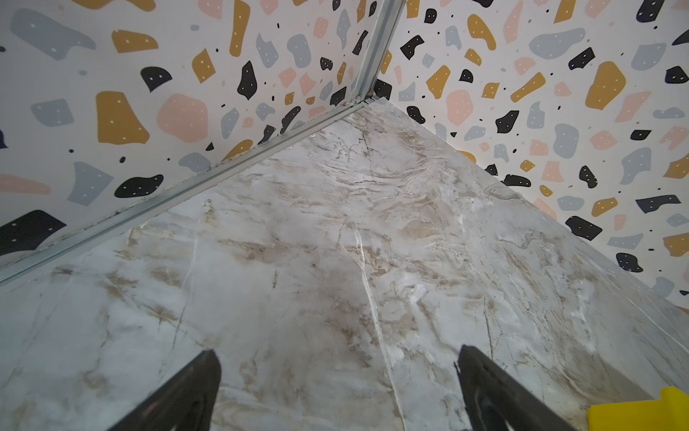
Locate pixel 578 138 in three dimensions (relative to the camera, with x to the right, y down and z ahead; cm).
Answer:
(41.5, -14.2, 41.9)

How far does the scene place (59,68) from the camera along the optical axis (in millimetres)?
175

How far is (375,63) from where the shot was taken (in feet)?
1.671

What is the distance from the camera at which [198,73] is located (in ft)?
0.830

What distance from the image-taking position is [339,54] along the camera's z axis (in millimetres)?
425

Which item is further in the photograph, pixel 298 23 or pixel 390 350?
pixel 298 23

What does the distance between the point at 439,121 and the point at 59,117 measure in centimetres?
55.3

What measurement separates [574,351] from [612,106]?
360 mm

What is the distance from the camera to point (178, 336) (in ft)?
0.606

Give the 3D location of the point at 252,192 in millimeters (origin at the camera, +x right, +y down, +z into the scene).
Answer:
(-101, -35, 277)

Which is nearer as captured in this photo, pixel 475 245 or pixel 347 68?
pixel 475 245

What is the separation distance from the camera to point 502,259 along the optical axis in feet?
1.123

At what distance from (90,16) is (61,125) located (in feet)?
0.267

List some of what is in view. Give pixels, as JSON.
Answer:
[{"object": "bin", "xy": [641, 414]}]

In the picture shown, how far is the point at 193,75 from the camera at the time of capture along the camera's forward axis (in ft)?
0.823

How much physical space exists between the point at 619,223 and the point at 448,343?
1.532 feet

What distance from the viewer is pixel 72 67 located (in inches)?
7.05

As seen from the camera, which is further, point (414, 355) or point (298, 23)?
point (298, 23)
